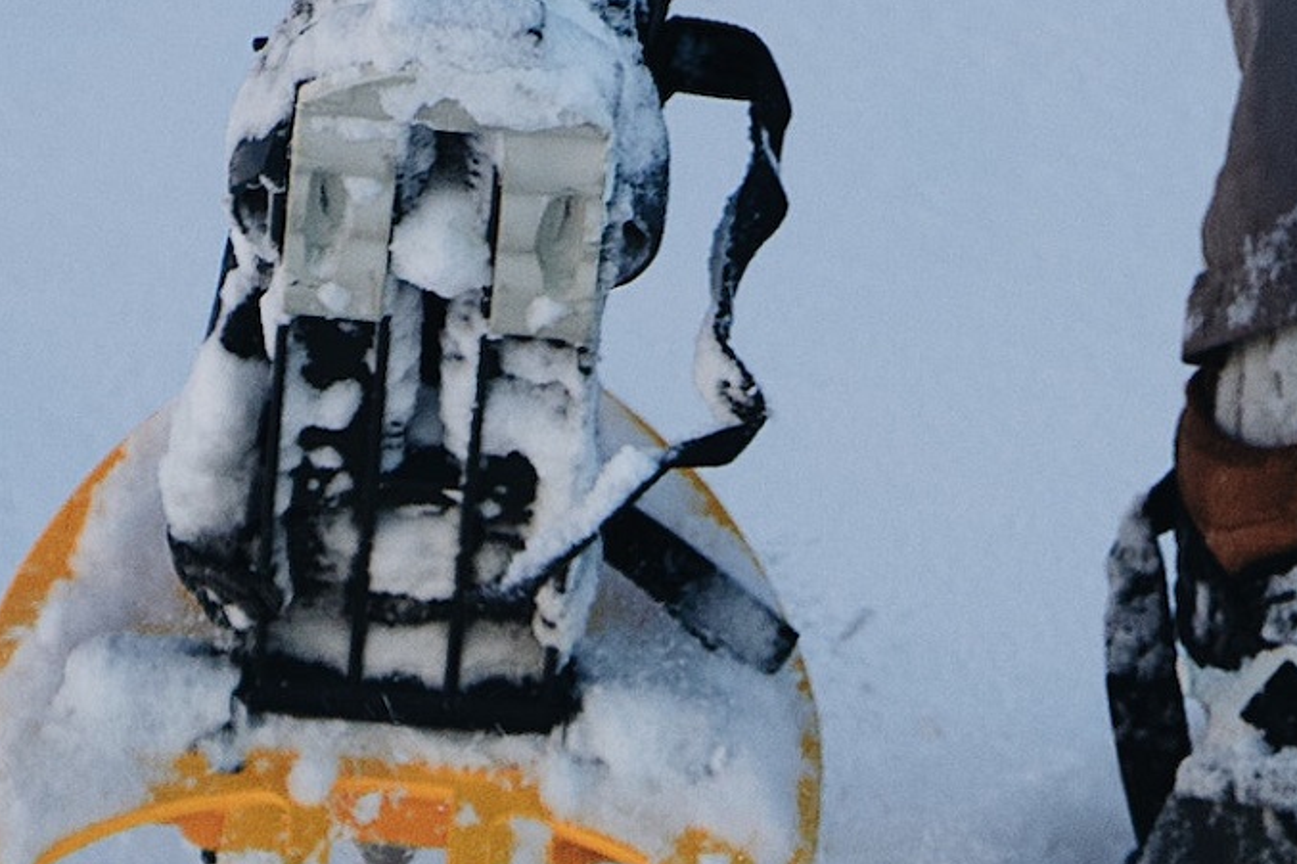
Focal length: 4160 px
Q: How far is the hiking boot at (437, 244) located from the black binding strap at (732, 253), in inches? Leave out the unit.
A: 4.4
